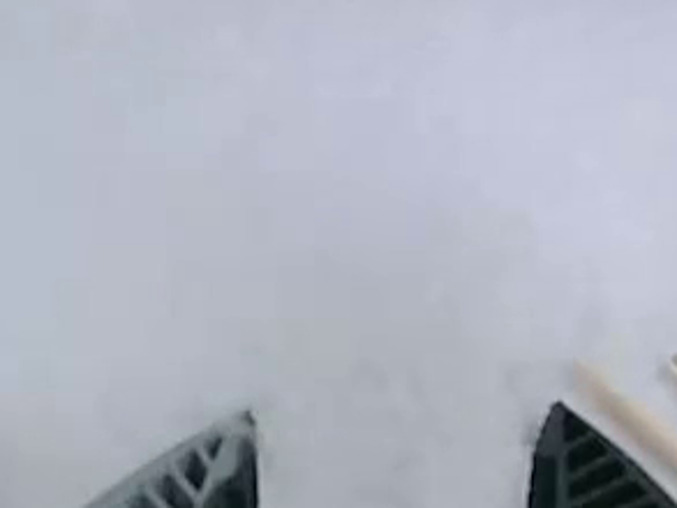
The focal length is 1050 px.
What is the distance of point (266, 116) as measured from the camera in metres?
0.292

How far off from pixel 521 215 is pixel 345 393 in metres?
0.071

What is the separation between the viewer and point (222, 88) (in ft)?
0.976

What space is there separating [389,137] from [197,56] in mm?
63

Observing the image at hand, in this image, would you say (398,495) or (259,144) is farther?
(259,144)

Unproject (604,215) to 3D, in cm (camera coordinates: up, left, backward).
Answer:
(1.0, -6.9, -27.9)

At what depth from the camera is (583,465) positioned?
0.125 m

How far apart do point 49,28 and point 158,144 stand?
2.28 inches

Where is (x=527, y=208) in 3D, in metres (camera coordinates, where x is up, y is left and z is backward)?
(0.012, -0.050, -0.279)

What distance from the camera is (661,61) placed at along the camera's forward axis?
0.315 metres

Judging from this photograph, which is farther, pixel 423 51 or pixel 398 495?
pixel 423 51

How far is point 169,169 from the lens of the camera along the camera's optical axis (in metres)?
0.278

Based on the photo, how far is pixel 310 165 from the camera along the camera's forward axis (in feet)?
0.928

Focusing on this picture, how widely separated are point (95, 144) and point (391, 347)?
0.099m

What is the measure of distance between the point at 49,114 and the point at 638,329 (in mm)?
165

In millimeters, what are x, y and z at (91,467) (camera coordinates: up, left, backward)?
(-47, 54, -229)

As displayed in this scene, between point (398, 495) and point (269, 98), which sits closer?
point (398, 495)

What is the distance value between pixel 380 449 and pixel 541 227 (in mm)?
77

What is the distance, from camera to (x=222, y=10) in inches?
12.51

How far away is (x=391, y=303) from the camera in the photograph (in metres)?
0.258

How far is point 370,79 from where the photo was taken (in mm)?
303
